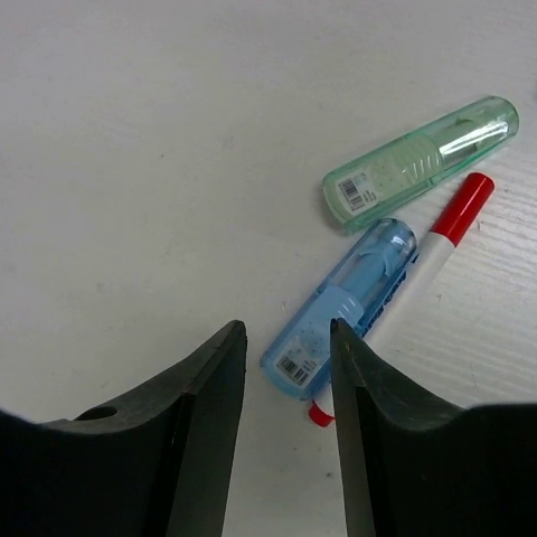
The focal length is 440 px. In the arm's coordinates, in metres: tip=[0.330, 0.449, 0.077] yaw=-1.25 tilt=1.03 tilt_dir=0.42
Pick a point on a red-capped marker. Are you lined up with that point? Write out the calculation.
Red-capped marker: pixel (452, 229)
Where the gripper would land, going straight down: (305, 330)
Error right in the image ≈ 0.062 m
Error up in the image ≈ 0.041 m
Image right, in the arm's axes = (cos(yaw), sin(yaw)) = (cos(-1.25), sin(-1.25)) = (0.315, -0.949)
Image up, in the arm's axes = (-sin(yaw), cos(yaw)) = (0.949, 0.315)
Move = error right × image right + error up × image up = 0.062 × (0.315, -0.949) + 0.041 × (0.949, 0.315) = (0.058, -0.046) m
Goal = tip + move = (0.330, 0.449) + (0.058, -0.046) = (0.388, 0.403) m
Length of the move = √(0.058² + (-0.046)²) = 0.074 m
Lined up (within 0.02 m)? 0.074 ≥ 0.02, so no
